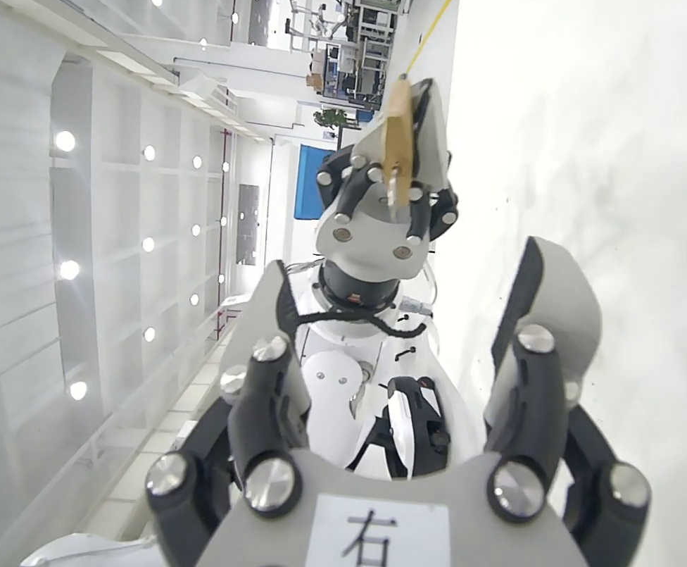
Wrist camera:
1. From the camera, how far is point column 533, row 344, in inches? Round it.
3 in.
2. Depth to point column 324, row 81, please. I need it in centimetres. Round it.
432 cm.
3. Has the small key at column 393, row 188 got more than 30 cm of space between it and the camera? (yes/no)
No.
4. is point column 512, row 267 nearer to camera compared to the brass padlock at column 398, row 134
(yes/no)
No.
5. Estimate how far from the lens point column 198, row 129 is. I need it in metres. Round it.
5.37 m.
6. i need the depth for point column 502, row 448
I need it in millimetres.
67 mm.
